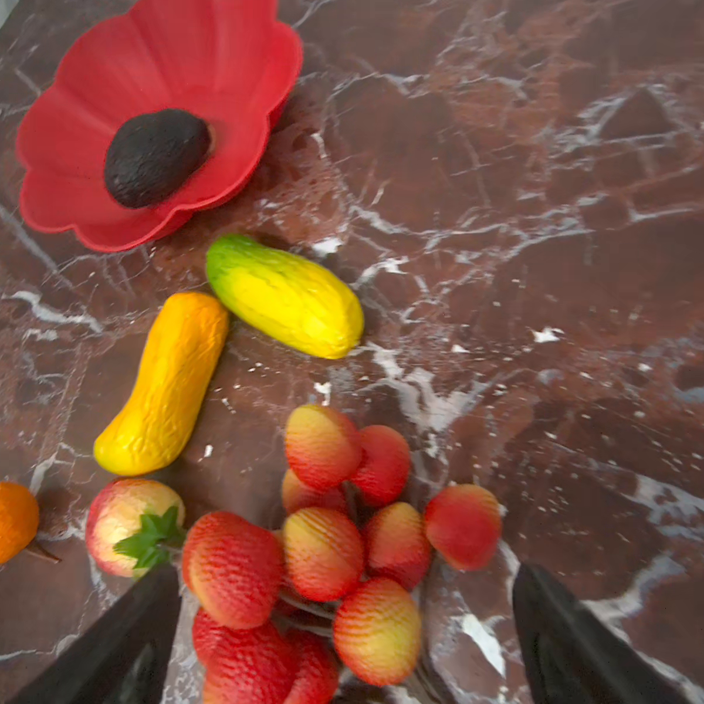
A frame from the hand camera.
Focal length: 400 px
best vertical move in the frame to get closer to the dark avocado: up
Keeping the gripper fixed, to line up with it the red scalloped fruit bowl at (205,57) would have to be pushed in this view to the right.
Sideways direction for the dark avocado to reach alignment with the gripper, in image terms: right.
